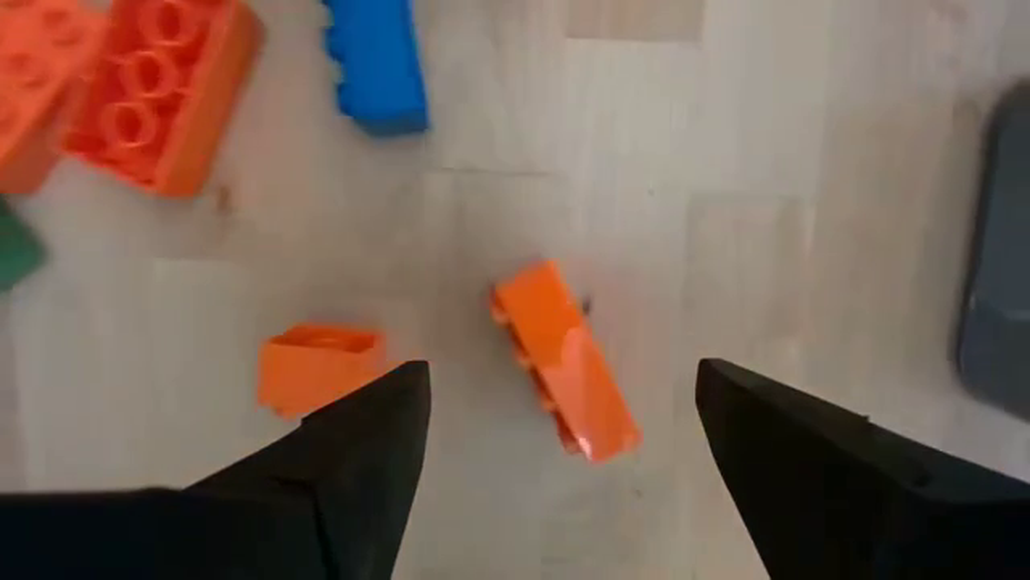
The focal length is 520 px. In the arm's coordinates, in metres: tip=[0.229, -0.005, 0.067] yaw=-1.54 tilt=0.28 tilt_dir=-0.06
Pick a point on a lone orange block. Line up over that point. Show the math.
Lone orange block: at (562, 363)
Spot straight below the gripper: (550, 343)
Error right in the picture ≈ 0.004 m
Error up in the picture ≈ -0.006 m
Picture right, in the arm's axes = (cos(yaw), sin(yaw)) = (cos(-1.54), sin(-1.54)) = (0.031, -1.000)
Picture up, in the arm's axes = (-sin(yaw), cos(yaw)) = (1.000, 0.031)
Move = error right × picture right + error up × picture up = 0.004 × (0.031, -1.000) + (-0.006) × (1.000, 0.031) = (-0.006, -0.004) m
New position = tip + move = (0.229, -0.005) + (-0.006, -0.004) = (0.223, -0.009) m
Length of the move = √((-0.006)² + (-0.004)²) = 0.007 m
Lined up already (within 0.02 m)? 0.007 < 0.02, so yes
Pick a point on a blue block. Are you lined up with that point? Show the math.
Blue block: at (374, 65)
Spot straight below the gripper: (550, 343)
Error right in the picture ≈ -0.049 m
Error up in the picture ≈ 0.079 m
Picture right, in the arm's axes = (cos(yaw), sin(yaw)) = (cos(-1.54), sin(-1.54)) = (0.031, -1.000)
Picture up, in the arm's axes = (-sin(yaw), cos(yaw)) = (1.000, 0.031)
Move = error right × picture right + error up × picture up = -0.049 × (0.031, -1.000) + 0.079 × (1.000, 0.031) = (0.077, 0.051) m
New position = tip + move = (0.229, -0.005) + (0.077, 0.051) = (0.306, 0.046) m
Length of the move = √(0.077² + 0.051²) = 0.092 m
Lined up (within 0.02 m)? 0.092 ≥ 0.02, so no
